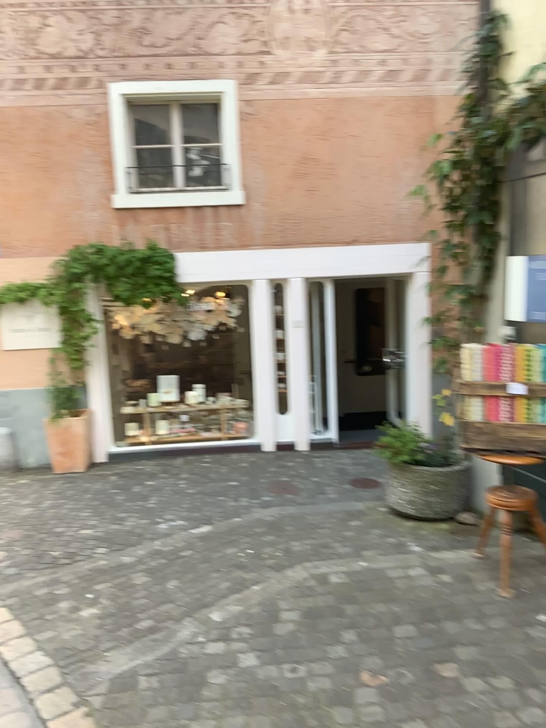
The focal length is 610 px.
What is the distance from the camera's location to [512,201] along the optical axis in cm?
414

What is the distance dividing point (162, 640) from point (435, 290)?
3.35 m

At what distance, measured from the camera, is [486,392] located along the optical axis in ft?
10.0

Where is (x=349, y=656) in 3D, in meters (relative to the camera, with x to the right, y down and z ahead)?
(0.32, 1.25, 2.58)

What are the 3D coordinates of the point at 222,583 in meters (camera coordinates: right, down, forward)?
(-0.30, 1.25, 3.45)

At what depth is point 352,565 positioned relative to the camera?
3.47m

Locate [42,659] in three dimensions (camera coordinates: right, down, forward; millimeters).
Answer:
(-1053, 1355, 2768)

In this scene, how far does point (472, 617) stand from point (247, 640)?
1.04 m

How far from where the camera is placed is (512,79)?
4.10 metres

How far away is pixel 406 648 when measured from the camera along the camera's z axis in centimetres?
262

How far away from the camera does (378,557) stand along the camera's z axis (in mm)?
3652

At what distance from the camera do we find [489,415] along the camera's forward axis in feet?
9.97

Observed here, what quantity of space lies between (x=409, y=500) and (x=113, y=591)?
2.24 meters

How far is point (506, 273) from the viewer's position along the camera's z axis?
422 centimetres

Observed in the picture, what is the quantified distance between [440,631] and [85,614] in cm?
181

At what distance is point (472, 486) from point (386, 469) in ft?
2.10

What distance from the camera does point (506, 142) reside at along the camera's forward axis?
13.5 feet
